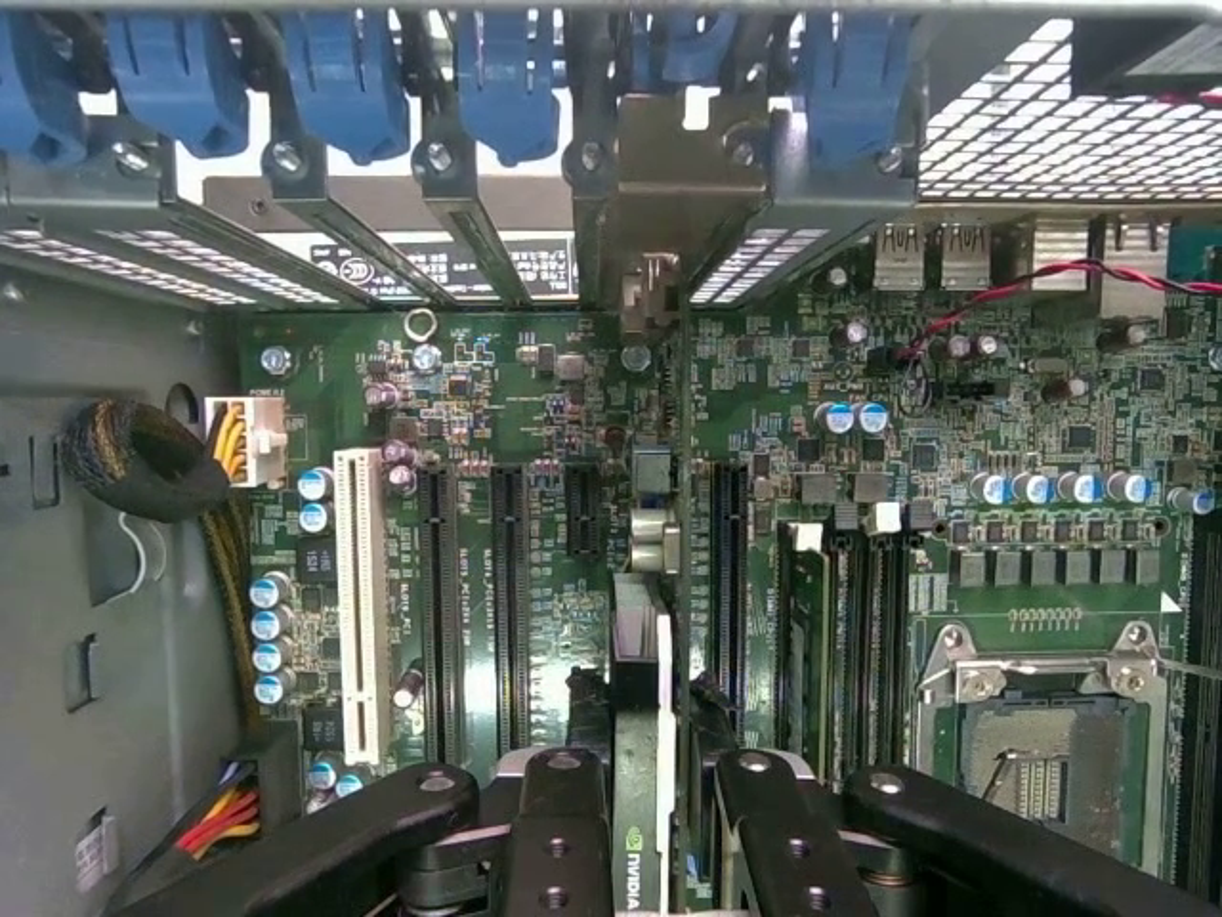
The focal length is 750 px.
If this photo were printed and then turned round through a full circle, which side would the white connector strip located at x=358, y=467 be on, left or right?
Left.
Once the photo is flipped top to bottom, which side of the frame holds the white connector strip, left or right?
Left.
